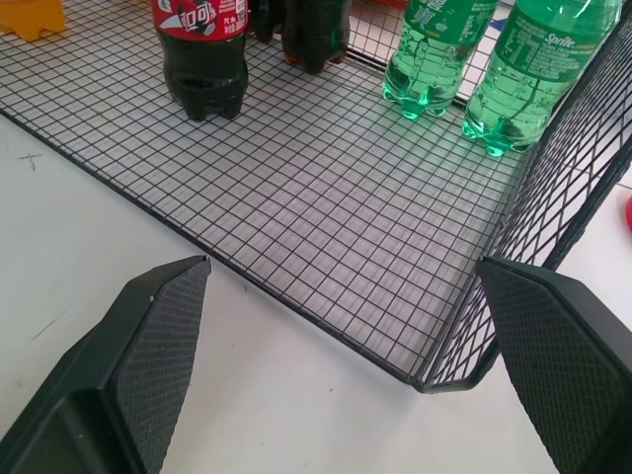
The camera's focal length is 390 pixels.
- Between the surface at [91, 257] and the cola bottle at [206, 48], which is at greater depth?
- That's the cola bottle at [206, 48].
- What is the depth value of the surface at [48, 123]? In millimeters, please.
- I'd estimate 279 mm.
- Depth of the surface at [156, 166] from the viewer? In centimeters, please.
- Somewhere near 26.8 cm.
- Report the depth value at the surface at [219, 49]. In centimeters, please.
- That's 26.1 cm.
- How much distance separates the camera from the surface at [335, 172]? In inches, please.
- Approximately 11.4 in.
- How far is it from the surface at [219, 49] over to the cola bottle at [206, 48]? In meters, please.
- They're about 0.009 m apart.
